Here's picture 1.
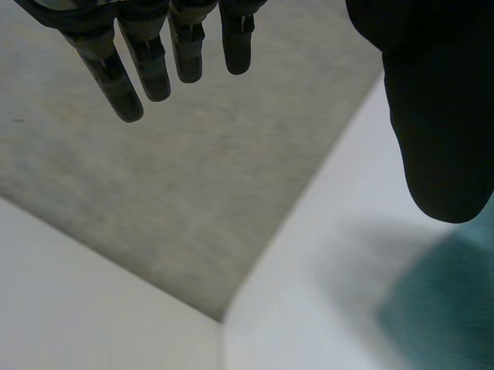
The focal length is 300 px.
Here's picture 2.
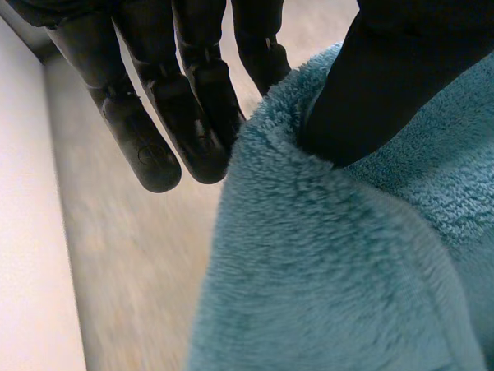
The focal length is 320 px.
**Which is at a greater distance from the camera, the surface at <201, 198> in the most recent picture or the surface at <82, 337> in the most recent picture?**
Measured from the camera, the farther of the surface at <201, 198> in the most recent picture and the surface at <82, 337> in the most recent picture is the surface at <201, 198> in the most recent picture.

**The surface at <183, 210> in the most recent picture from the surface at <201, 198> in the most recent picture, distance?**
The actual distance between the surface at <183, 210> in the most recent picture and the surface at <201, 198> in the most recent picture is close to 4.6 centimetres.

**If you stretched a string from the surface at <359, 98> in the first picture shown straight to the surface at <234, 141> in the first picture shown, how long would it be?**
The 3D distance between the surface at <359, 98> in the first picture shown and the surface at <234, 141> in the first picture shown comes to 23.7 centimetres.

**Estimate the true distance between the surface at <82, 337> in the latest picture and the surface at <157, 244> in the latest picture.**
The actual distance between the surface at <82, 337> in the latest picture and the surface at <157, 244> in the latest picture is close to 21.5 centimetres.

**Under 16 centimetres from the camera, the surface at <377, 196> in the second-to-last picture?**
No.

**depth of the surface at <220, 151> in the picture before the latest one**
The surface at <220, 151> in the picture before the latest one sits 52.7 centimetres from the camera.

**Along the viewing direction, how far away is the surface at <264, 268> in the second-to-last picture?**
The camera is separated from the surface at <264, 268> in the second-to-last picture by 50.4 centimetres.

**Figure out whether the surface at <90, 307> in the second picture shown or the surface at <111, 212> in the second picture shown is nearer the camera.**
Out of the surface at <111, 212> in the second picture shown and the surface at <90, 307> in the second picture shown, closest to the camera is the surface at <90, 307> in the second picture shown.

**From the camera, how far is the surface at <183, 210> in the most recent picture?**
The range from the camera to the surface at <183, 210> in the most recent picture is 70.8 centimetres.

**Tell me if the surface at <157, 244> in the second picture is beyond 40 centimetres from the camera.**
Yes.

